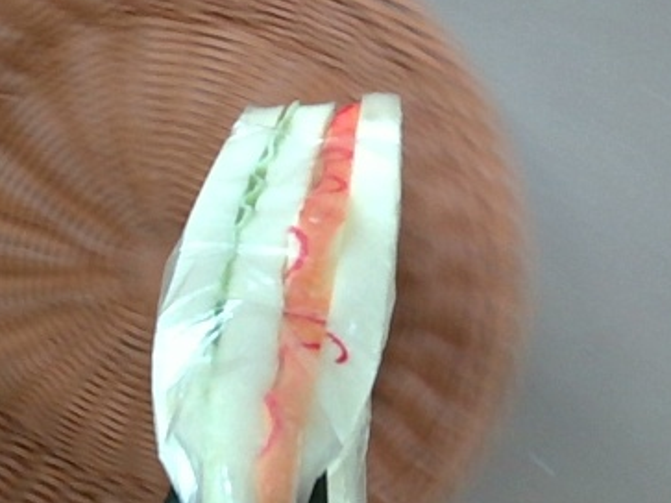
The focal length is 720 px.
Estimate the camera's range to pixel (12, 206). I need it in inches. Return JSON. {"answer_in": 12.5}
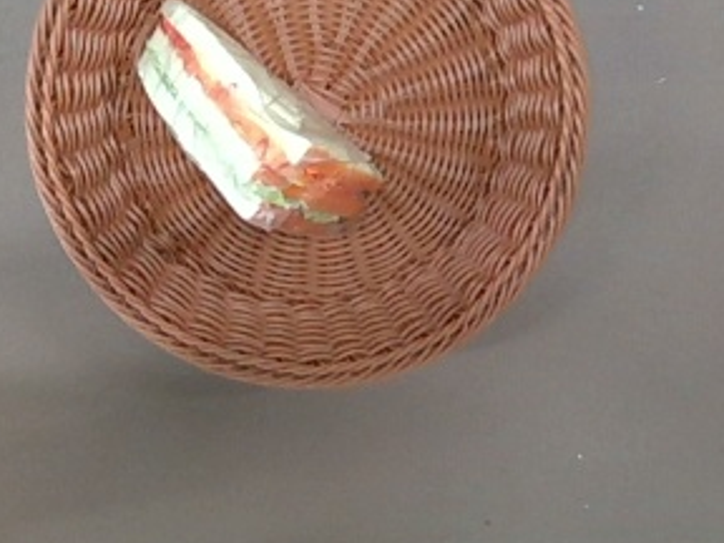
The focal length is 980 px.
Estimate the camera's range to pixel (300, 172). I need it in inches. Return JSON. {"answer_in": 17.8}
